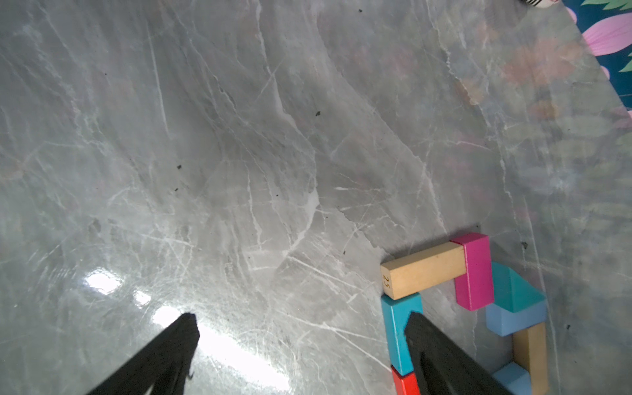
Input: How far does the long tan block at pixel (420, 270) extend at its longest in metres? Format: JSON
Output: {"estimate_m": 0.078}
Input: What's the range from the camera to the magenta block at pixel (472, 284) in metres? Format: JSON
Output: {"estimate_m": 0.198}
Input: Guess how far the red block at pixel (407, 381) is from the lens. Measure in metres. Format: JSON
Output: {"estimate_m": 0.189}
